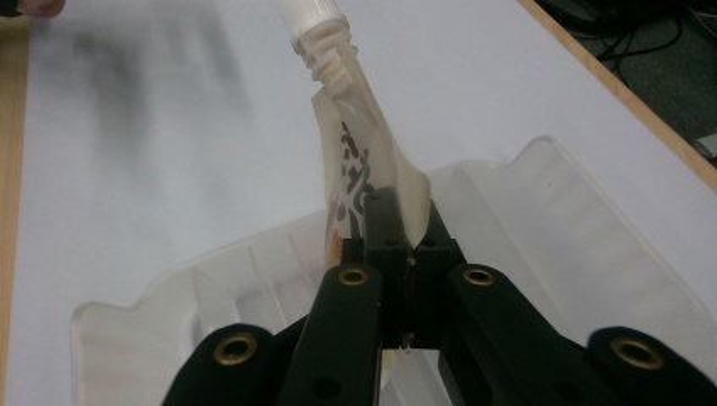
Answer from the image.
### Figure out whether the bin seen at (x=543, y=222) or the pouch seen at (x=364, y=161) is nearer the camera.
Going with the pouch.

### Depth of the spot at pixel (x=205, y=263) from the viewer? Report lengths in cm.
It's 19.4 centimeters away.

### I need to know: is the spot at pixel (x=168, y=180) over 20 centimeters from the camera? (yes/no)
yes

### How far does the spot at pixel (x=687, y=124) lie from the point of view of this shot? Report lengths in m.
About 1.183 meters.

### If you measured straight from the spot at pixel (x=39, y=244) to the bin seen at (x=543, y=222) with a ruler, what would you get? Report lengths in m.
Somewhere around 0.332 meters.

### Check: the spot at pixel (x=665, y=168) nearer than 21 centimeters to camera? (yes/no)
no

